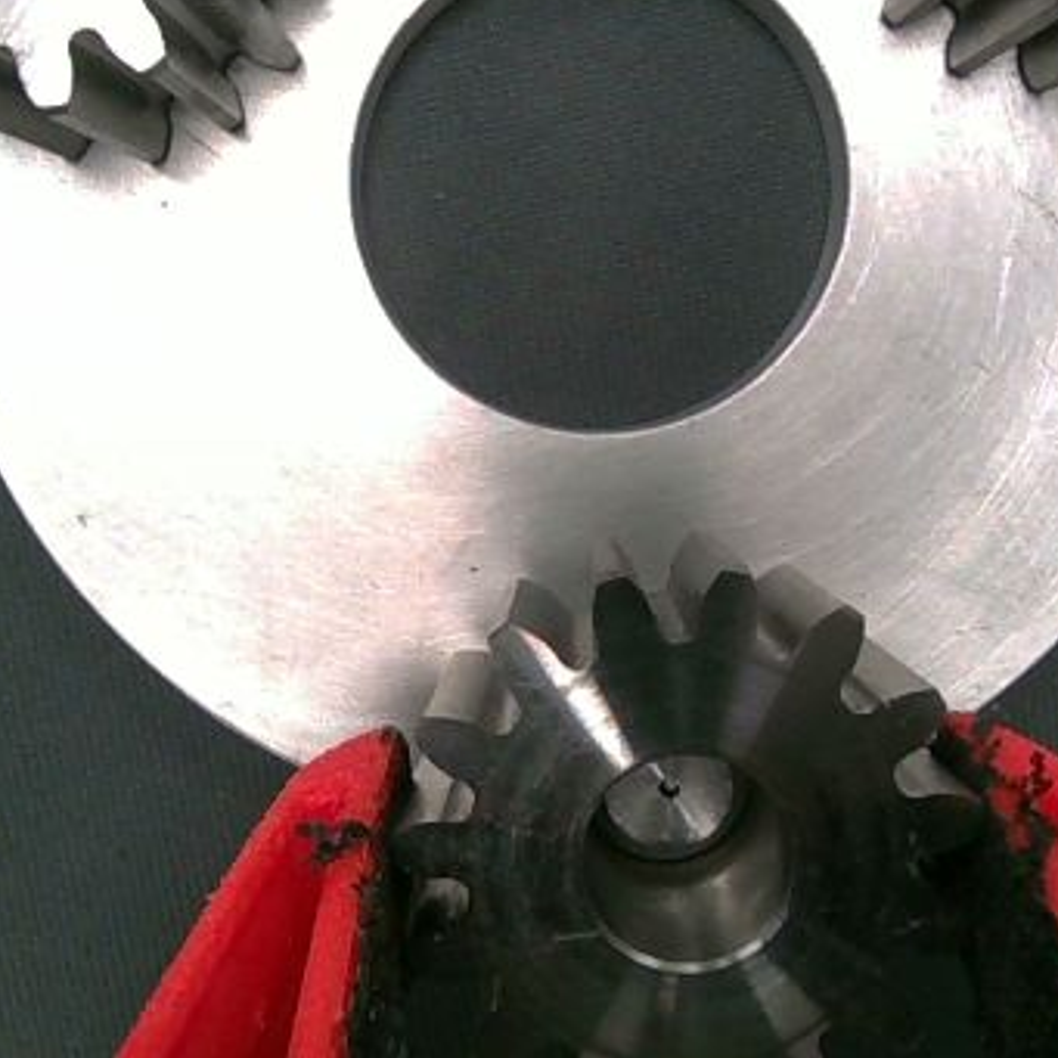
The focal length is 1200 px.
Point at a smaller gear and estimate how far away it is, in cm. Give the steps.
Location: (699, 829)
Edges: (443, 686), (894, 987)
Apparent span = √((894 − 443)² + (987 − 686)²) = 542 px
True span ≈ 3.9 cm
Depth = focal length × true span / apparent span = 1200 × 3.9 / 542 = 8.6 cm
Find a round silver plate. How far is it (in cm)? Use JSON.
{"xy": [224, 442], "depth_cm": 12.5}
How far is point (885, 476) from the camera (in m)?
0.129
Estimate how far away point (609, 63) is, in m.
0.130
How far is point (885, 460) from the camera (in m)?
0.129
